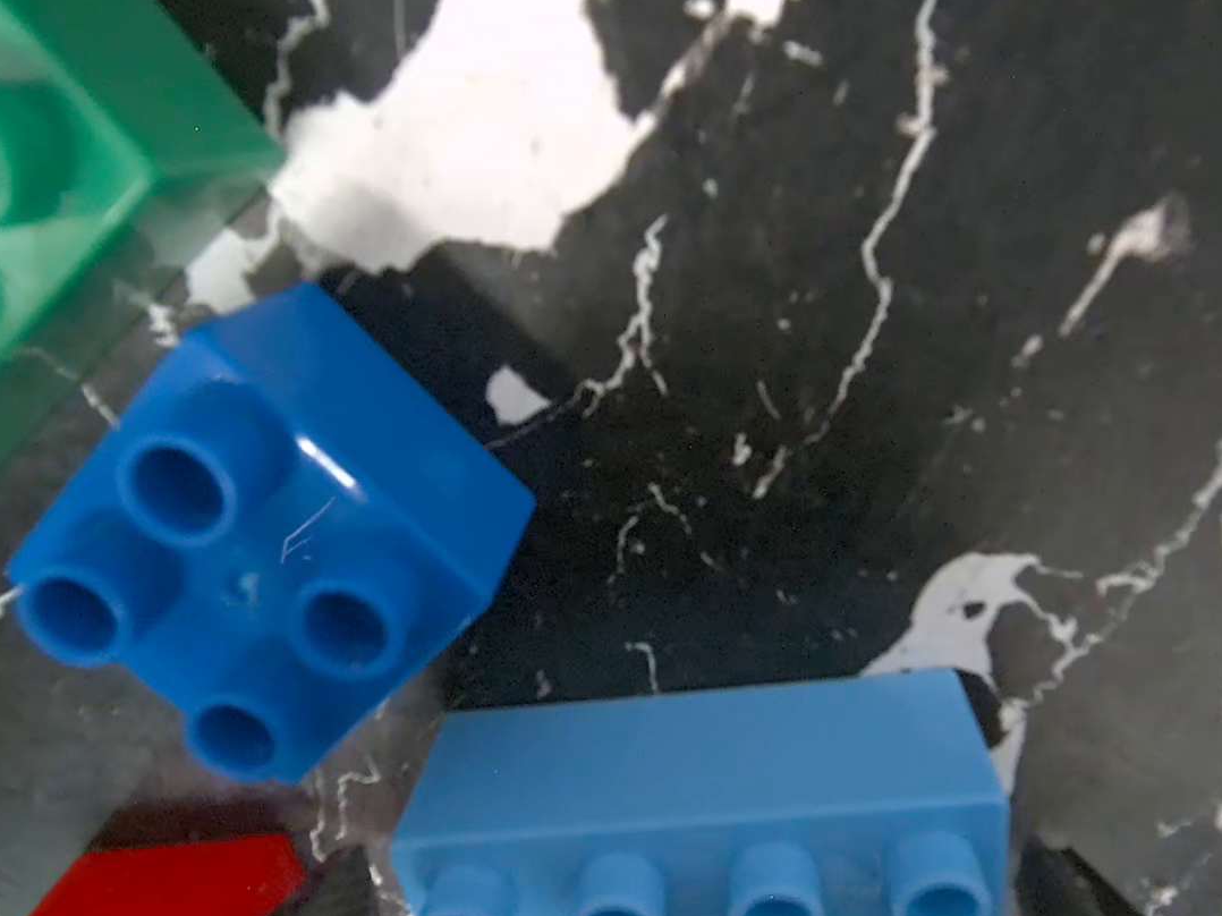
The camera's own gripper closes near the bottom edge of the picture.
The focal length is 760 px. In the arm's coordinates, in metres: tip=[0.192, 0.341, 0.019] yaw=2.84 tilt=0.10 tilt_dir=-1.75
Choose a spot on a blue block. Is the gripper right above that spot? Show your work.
Blue block: at (272, 546)
Where the gripper would land: (711, 885)
Gap right in the image ≈ -0.038 m
Gap up in the image ≈ 0.051 m
Image right, in the arm's axes = (cos(yaw), sin(yaw)) = (cos(2.84), sin(2.84)) = (-0.955, 0.297)
Image up, in the arm's axes = (-sin(yaw), cos(yaw)) = (-0.297, -0.955)
Move = gap right · image right + gap up · image up = -0.038 · (-0.955, 0.297) + 0.051 · (-0.297, -0.955) = (0.021, -0.060) m
Goal = tip + move = (0.192, 0.341) + (0.021, -0.060) = (0.213, 0.281) m
Distance to move = √(0.021² + (-0.060)²) = 0.064 m
Lined up (within 0.02 m)? 0.064 ≥ 0.02, so no
